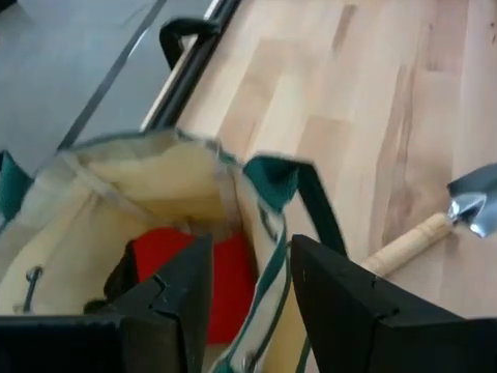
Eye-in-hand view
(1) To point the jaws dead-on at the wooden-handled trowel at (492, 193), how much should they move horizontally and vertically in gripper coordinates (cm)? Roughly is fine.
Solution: 20 cm right, then 4 cm down.
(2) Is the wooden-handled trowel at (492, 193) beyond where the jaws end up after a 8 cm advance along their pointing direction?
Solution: Yes.
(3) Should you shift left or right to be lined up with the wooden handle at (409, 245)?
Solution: Right.
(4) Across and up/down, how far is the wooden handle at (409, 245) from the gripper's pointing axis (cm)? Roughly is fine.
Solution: 13 cm right, then 7 cm down.
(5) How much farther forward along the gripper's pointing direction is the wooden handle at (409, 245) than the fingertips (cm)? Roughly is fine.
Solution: 13 cm.
